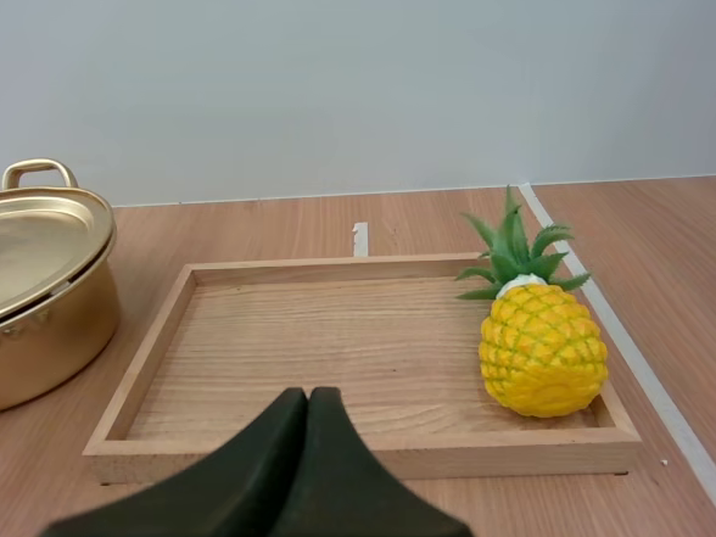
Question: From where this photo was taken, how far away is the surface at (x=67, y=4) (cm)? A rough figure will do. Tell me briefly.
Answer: 38 centimeters, roughly.

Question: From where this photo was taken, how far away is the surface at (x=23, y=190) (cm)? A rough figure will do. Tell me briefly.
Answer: 35 centimeters, roughly.

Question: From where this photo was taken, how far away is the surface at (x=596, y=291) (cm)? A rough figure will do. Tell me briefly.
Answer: 33 centimeters, roughly.

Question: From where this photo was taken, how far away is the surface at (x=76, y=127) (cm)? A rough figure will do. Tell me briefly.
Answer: 44 centimeters, roughly.

